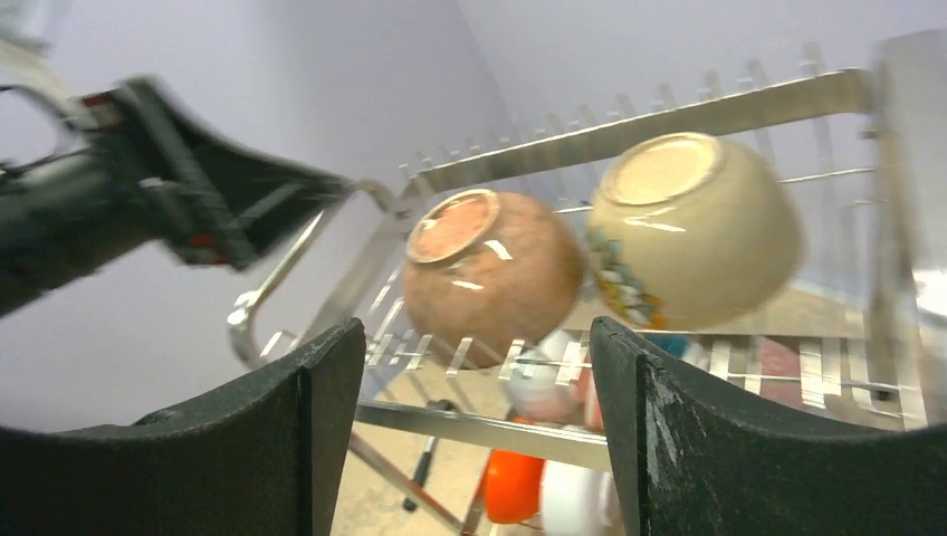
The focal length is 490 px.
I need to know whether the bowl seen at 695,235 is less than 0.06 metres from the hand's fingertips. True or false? false
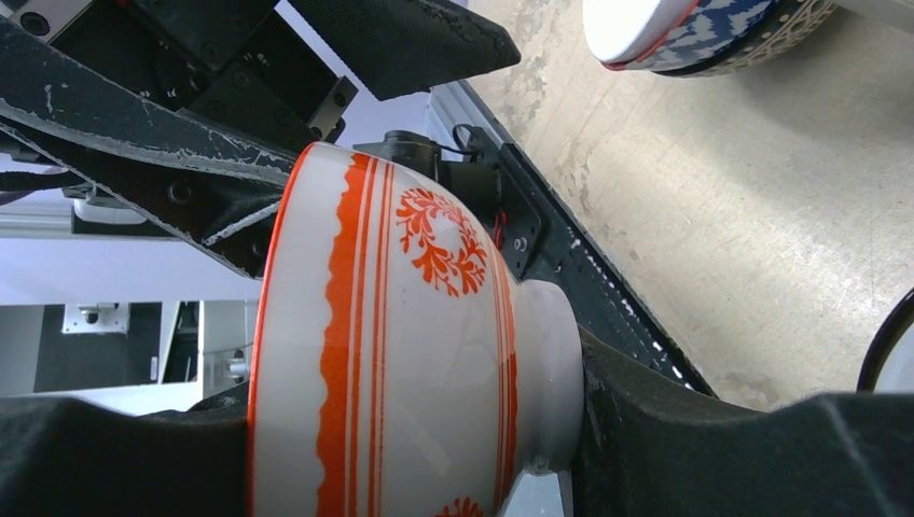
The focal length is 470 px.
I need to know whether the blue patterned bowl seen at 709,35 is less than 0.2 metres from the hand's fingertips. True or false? true
